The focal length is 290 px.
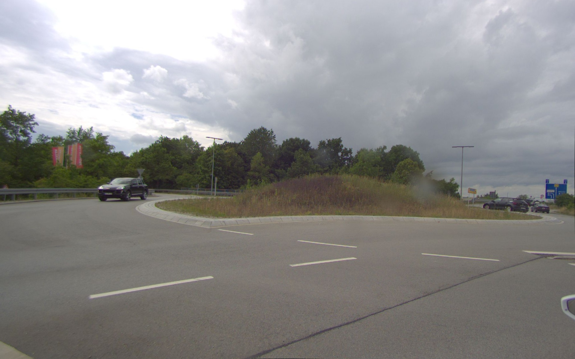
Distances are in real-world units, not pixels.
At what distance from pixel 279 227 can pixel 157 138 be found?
239 ft

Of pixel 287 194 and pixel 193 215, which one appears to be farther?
pixel 287 194

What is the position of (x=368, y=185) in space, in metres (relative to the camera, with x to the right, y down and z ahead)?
(6.16, 0.27, 23.14)

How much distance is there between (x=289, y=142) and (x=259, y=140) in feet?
24.4

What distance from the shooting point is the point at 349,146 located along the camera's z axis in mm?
70926

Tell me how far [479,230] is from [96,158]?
56.9 metres

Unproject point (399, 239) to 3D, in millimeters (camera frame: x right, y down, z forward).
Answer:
(3145, 1594, 8426)

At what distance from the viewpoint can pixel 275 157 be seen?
68754 mm

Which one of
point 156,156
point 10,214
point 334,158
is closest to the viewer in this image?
point 10,214

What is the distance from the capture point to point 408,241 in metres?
8.20

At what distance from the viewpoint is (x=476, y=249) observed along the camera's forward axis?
24.7 ft

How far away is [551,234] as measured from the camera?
10.7 meters

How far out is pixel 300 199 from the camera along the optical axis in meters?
19.1

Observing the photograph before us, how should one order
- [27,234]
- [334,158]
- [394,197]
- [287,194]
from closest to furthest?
[27,234] → [287,194] → [394,197] → [334,158]

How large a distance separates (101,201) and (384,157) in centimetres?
6089

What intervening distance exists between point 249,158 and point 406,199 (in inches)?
1871

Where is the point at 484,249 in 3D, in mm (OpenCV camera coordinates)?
(4945, 1646, 7498)

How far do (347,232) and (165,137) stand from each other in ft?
235

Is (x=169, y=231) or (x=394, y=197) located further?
(x=394, y=197)

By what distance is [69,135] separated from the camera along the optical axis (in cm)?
5673

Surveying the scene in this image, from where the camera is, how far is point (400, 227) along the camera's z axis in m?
11.1

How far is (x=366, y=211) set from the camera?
1516 cm

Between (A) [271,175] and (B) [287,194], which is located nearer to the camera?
(B) [287,194]
